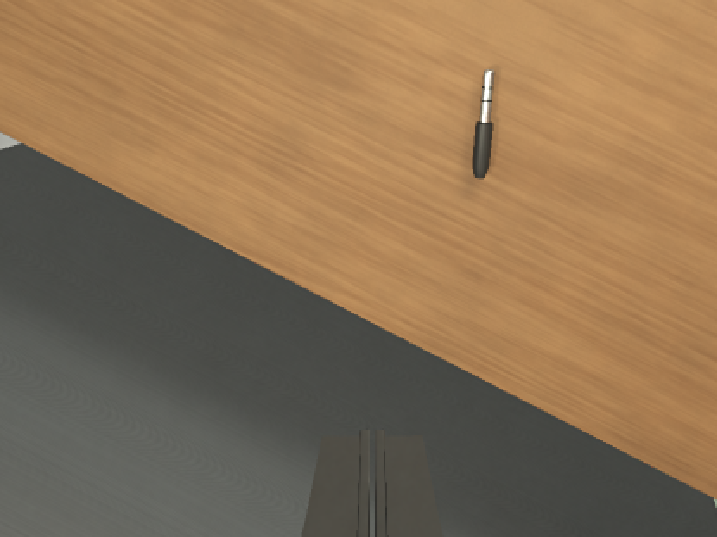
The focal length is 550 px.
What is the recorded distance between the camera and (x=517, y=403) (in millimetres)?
955

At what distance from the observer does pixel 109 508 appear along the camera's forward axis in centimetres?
58.1

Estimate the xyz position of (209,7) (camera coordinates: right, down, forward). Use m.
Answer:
(-0.092, -0.163, 0.342)

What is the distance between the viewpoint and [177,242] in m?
0.966

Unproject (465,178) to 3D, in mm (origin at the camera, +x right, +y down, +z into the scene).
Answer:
(68, -58, 343)

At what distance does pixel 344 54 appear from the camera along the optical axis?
0.331 meters

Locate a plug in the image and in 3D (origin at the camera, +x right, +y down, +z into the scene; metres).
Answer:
(484, 128), at (0.074, -0.083, 0.316)

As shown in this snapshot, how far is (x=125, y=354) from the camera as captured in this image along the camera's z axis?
73.9 cm

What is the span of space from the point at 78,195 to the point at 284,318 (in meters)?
0.421

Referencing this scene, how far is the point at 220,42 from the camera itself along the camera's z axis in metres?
0.350

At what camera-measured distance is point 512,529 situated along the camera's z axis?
738 millimetres

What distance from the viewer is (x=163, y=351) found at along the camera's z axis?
0.766 m
